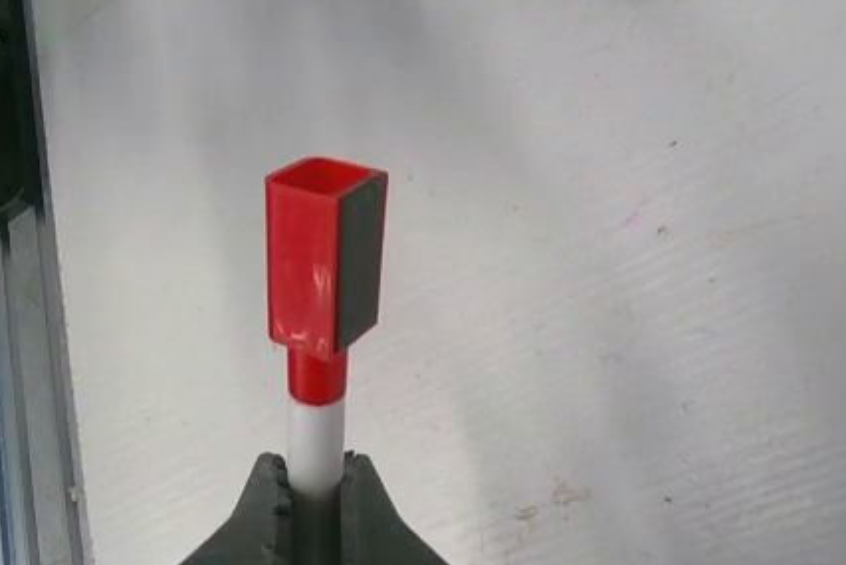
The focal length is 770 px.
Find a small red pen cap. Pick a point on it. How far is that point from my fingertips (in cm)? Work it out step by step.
Where the fingertips would meet: at (320, 471), depth ≈ 14.9 cm
Small red pen cap: at (327, 205), depth ≈ 9.3 cm
Ahead = object depth − fingertip depth = 9.3 − 14.9 = -5.6 cm
Right of the fingertips ≈ 0.1 cm
Down from the fingertips ≈ -3.9 cm
Total distance = √(ahead² + right² + down²) = √((-5.6)² + 0.1² + (-3.9)²) = 6.8 cm
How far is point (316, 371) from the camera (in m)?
0.110
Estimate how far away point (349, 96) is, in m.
0.294
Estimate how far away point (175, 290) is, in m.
0.329
